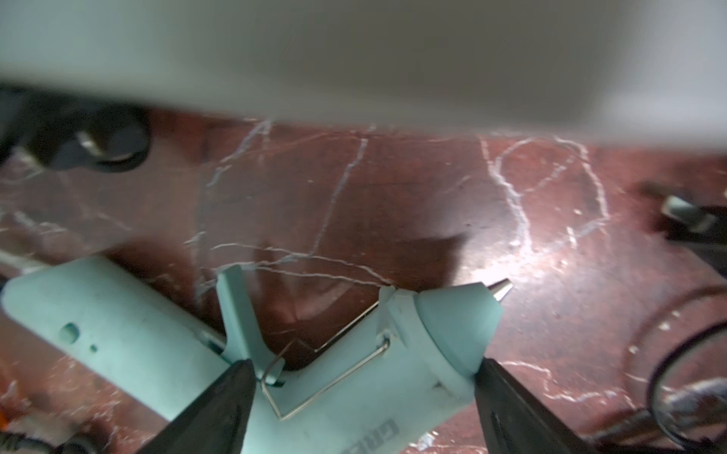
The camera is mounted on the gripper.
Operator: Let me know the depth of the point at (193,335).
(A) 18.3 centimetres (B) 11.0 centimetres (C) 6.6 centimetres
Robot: (B)
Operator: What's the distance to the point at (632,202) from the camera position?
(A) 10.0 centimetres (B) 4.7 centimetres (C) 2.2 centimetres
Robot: (A)
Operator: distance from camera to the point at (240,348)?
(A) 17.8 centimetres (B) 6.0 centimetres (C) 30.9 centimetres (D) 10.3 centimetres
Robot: (D)
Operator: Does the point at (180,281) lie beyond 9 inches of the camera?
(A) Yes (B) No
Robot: (B)
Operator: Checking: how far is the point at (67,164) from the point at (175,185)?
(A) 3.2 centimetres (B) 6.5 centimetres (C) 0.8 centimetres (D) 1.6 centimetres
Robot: (A)
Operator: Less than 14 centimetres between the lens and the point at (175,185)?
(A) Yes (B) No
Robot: (A)
